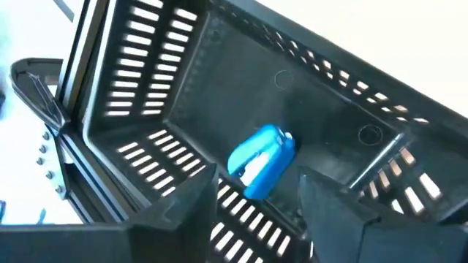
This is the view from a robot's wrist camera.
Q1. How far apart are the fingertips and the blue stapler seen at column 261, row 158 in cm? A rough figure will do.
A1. roughly 2 cm

